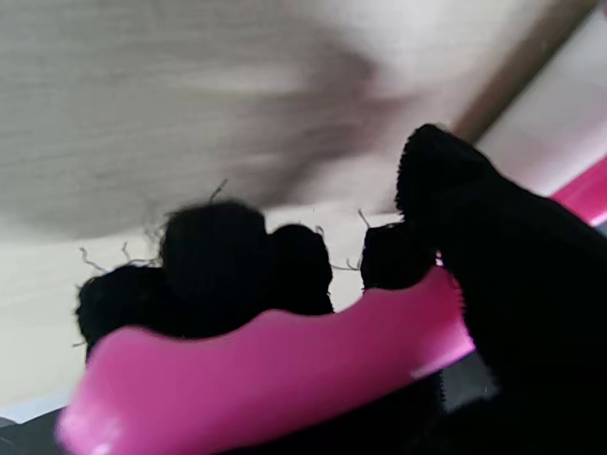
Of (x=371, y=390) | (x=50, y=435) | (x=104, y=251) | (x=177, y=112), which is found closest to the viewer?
(x=371, y=390)

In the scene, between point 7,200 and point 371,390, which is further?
point 7,200

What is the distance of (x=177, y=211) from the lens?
0.12 metres

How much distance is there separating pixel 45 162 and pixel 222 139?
0.04m

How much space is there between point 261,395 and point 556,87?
125 millimetres

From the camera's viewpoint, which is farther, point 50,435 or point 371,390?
point 50,435

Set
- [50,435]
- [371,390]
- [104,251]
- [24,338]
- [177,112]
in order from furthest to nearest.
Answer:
[50,435]
[24,338]
[104,251]
[177,112]
[371,390]

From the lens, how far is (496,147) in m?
0.13

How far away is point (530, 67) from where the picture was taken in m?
0.11

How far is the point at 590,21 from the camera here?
0.311 ft

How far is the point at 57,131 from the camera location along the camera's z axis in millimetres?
86

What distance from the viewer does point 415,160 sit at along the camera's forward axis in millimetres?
94

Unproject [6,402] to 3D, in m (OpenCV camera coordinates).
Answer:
(-0.223, 0.132, 0.271)

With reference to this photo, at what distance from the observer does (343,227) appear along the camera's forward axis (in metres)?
0.17

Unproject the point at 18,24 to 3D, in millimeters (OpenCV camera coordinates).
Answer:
(-51, -36, 65)

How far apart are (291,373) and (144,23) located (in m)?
0.07

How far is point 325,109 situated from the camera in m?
0.10

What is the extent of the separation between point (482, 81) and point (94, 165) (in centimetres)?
11.9

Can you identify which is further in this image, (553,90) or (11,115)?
(553,90)

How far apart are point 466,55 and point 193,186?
0.304 ft

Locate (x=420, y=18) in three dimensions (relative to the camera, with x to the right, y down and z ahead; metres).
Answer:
(0.029, -0.052, 0.084)

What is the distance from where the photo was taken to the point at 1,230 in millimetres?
110

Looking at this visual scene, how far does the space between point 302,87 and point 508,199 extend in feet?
0.19
